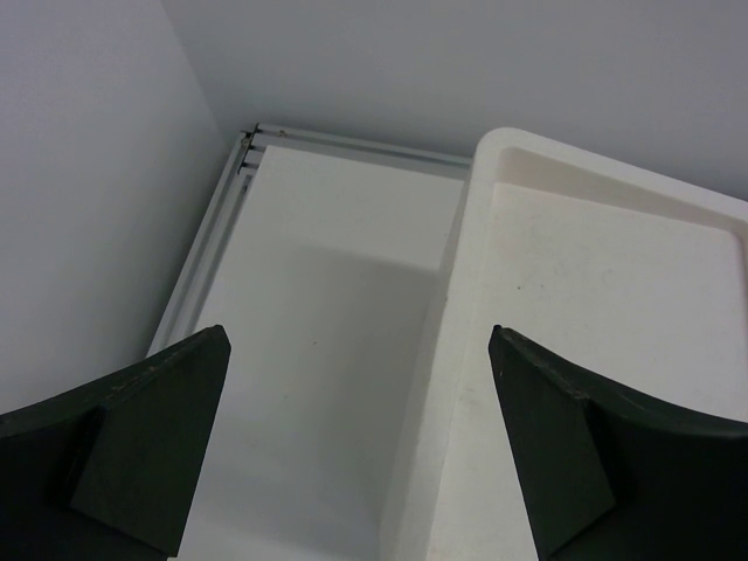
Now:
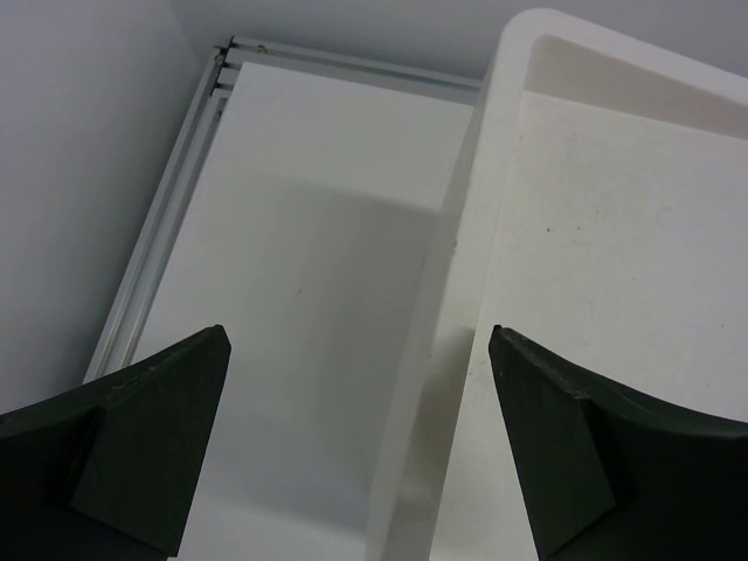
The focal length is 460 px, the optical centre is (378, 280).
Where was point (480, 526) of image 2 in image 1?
[471, 518]
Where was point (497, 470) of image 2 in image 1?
[483, 474]
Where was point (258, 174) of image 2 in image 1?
[279, 240]
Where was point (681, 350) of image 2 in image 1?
[625, 379]
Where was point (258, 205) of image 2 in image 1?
[279, 266]
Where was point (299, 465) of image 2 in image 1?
[314, 501]
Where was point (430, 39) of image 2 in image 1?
[427, 126]
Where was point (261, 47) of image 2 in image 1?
[281, 132]
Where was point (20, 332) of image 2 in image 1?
[66, 379]
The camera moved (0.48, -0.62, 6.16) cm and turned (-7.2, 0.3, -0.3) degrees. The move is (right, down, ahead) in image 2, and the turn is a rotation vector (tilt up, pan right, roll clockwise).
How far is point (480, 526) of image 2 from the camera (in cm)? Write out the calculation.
In image 1: (471, 518)
Lens distortion: small
Corrected for the turn = (471, 518) rotated by (7.2, -0.3, 0.3) degrees = (463, 449)
Disparity in y = 449 - 526 = -77 px
Pixels from centre = 449 - 280 = 169 px
Depth = (focal length * move down - pixels from centre * move ahead) / disparity = (460 * (-0.62) - 169 * 6.16) / (-77) = (-285.2 - 1041.04) / (-77) = -1326.24 / (-77) = 17.2 cm
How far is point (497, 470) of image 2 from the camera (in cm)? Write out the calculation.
In image 1: (483, 474)
Lens distortion: small
Corrected for the turn = (483, 474) rotated by (7.2, -0.3, 0.3) degrees = (475, 409)
Disparity in y = 409 - 470 = -61 px
Pixels from centre = 409 - 280 = 129 px
Depth = (focal length * move down - pixels from centre * move ahead) / disparity = (460 * (-0.62) - 129 * 6.16) / (-61) = (-285.2 - 794.64) / (-61) = -1079.84 / (-61) = 17.7 cm
